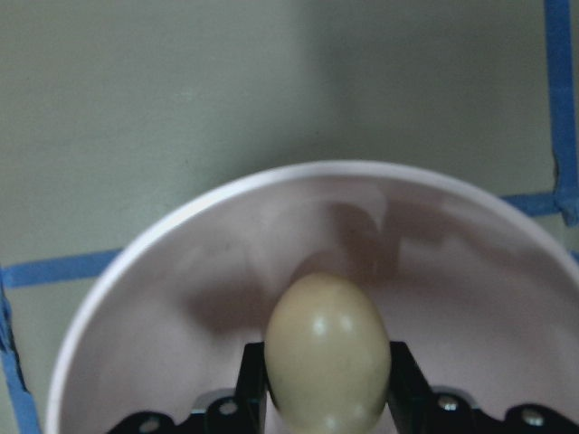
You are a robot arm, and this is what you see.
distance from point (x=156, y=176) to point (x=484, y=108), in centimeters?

13.1cm

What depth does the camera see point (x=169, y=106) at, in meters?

0.162m

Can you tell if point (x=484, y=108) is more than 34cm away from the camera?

no

